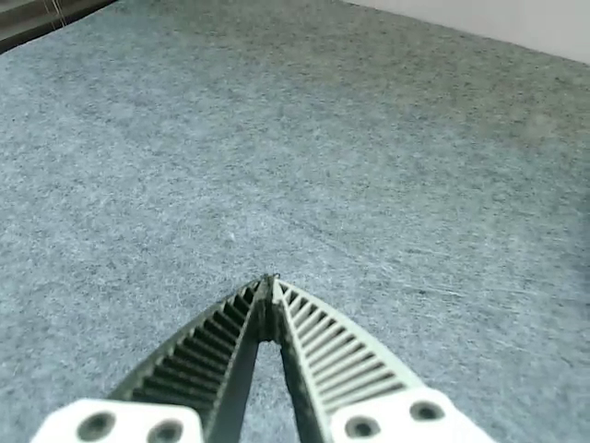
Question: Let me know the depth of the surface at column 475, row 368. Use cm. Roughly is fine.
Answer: About 20 cm from the camera.

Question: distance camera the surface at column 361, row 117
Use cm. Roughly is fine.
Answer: That's 32 cm.

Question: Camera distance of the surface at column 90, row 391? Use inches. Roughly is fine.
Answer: Roughly 8 in.

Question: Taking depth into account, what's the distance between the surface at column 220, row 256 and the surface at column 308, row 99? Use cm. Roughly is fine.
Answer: Around 16 cm.

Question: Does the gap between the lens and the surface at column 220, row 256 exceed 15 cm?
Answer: Yes

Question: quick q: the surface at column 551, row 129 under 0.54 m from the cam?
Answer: Yes

